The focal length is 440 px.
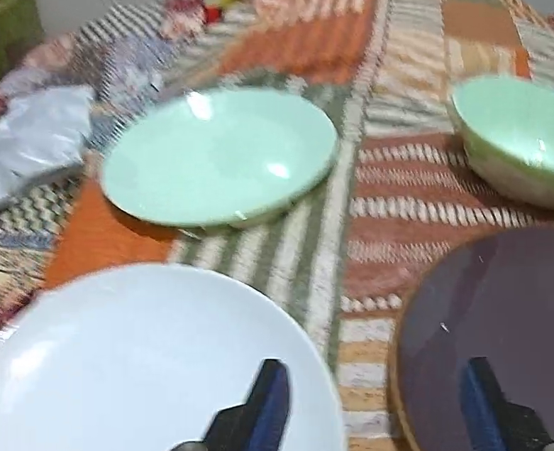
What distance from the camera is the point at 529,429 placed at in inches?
2.73

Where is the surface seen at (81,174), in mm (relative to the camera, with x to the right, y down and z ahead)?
(-291, -77, 593)

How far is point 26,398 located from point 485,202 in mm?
303

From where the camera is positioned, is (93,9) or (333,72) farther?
(93,9)

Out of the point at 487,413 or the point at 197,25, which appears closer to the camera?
the point at 487,413

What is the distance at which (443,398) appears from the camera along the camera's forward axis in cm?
16.1

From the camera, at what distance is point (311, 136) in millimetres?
339

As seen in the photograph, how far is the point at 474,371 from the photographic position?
0.09 metres

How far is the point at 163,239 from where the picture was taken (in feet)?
0.89

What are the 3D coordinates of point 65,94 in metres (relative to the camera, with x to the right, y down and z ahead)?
(-0.432, -0.259, 0.771)

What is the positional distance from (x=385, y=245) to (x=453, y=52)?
368 millimetres

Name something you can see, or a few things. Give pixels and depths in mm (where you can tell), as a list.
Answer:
- green plate [220,155]: 339 mm
- green bowl [540,142]: 314 mm
- patchwork-covered table [369,256]: 240 mm
- white plate [120,411]: 188 mm
- grey bag [0,155]

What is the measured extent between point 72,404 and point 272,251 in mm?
143

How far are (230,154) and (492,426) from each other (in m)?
0.29

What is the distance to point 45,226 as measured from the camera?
53.8 cm

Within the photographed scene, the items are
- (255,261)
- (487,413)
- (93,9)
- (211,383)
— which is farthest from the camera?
(93,9)

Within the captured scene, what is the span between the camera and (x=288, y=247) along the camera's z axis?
25.7cm

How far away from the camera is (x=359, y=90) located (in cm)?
42.9
